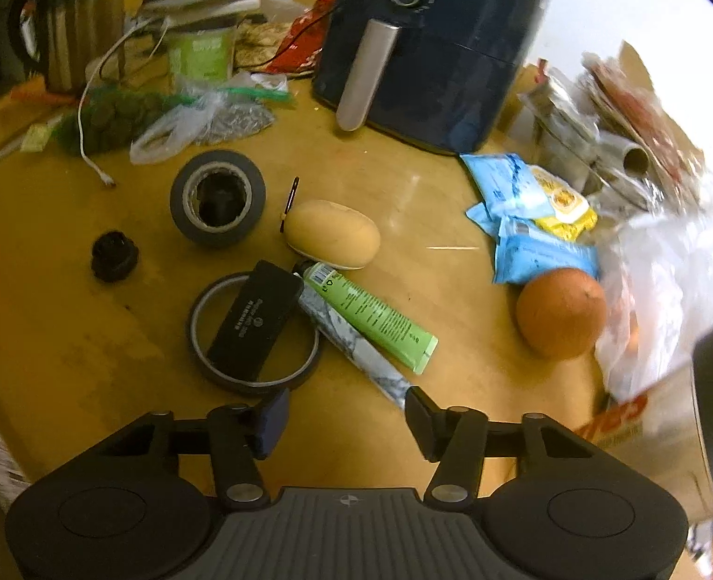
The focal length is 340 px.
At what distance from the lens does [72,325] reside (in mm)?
187

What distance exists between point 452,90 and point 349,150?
0.142m

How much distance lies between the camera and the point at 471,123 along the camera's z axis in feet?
1.260

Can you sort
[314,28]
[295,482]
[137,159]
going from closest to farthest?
[295,482] → [137,159] → [314,28]

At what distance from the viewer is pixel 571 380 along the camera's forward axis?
0.260 meters

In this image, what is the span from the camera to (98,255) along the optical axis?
20.1 centimetres

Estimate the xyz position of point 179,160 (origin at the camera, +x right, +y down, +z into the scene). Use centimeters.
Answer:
(-17.9, -13.5, 30.9)

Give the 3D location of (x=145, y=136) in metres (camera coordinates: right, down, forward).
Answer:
(-0.219, -0.165, 0.295)

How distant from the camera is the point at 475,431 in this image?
8.1 centimetres

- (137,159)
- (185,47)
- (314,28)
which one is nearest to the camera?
(137,159)

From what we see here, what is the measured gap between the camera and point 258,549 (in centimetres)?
3.9

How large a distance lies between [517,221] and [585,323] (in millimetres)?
132

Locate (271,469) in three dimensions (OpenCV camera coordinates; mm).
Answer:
(-47, 100, 173)

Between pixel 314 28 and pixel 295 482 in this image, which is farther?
pixel 314 28

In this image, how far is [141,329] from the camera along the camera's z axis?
20.1cm

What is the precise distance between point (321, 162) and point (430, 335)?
0.220 m

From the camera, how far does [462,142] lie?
0.403 metres

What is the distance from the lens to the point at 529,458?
0.063 m

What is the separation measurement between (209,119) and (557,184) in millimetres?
414

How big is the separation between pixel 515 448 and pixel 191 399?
178 millimetres

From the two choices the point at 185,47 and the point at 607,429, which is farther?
the point at 185,47

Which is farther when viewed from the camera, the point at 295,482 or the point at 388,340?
the point at 388,340

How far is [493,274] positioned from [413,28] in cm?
27.7
